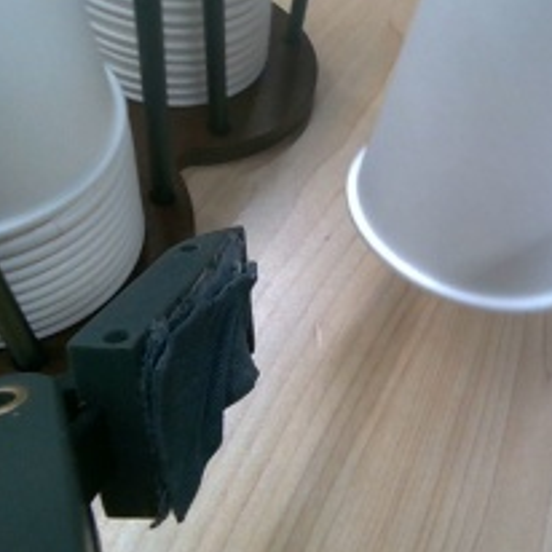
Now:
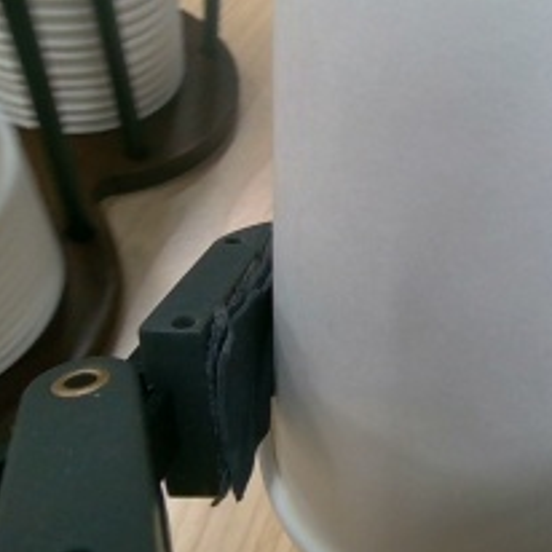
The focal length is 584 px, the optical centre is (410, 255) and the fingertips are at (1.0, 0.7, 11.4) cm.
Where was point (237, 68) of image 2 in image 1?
[316, 58]
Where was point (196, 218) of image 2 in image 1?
[267, 196]
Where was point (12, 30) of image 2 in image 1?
[135, 11]
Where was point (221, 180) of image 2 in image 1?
[293, 163]
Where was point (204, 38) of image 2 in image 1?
[289, 29]
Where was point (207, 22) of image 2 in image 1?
[292, 15]
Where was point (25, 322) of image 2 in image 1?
[111, 271]
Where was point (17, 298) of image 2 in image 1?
[109, 248]
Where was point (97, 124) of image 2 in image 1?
[192, 98]
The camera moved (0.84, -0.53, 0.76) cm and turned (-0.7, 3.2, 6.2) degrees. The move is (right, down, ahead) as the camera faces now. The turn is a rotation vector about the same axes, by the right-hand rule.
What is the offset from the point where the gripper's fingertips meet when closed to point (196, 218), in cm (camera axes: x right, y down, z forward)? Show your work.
Match in image 1: (267, 196)
Lens distortion: small
Without the rotation = (267, 196) rotated by (0.7, -3.2, -6.2) degrees = (226, 206)
Shift in x = 226 - 196 = 30 px
Pixels from centre = 226 - 410 = -184 px
Depth = (focal length * move right - pixels from centre * move ahead) / shift = (584 * 0.84 - (-184) * 0.76) / 30 = (490.56 - (-139.84)) / 30 = 630.4 / 30 = 21.0 cm
Right of the camera = (x - centre x) * depth / focal length = (196 - 410) * 21.0 / 584 = -7.7 cm
Down from the camera = (y - centre y) * depth / focal length = (218 - 255) * 21.0 / 584 = -1.3 cm
Offset = (right, down, depth) - fingertips = (-7.7, -1.3, 21.0) - (1.0, 0.7, 11.4) = (-8.7, -2.0, 9.6) cm
Between the fingers? no
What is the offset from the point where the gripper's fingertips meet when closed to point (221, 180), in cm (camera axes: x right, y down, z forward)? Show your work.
Match in image 1: (293, 163)
Lens distortion: small
Without the rotation = (293, 163) rotated by (0.7, -3.2, -6.2) degrees = (249, 170)
Shift in x = 249 - 221 = 28 px
Pixels from centre = 249 - 410 = -161 px
Depth = (focal length * move right - pixels from centre * move ahead) / shift = (584 * 0.84 - (-161) * 0.76) / 28 = (490.56 - (-122.36)) / 28 = 612.92 / 28 = 21.9 cm
Right of the camera = (x - centre x) * depth / focal length = (221 - 410) * 21.9 / 584 = -7.1 cm
Down from the camera = (y - centre y) * depth / focal length = (180 - 255) * 21.9 / 584 = -2.8 cm
Offset = (right, down, depth) - fingertips = (-7.1, -2.8, 21.9) - (1.0, 0.7, 11.4) = (-8.1, -3.5, 10.5) cm
Between the fingers? no
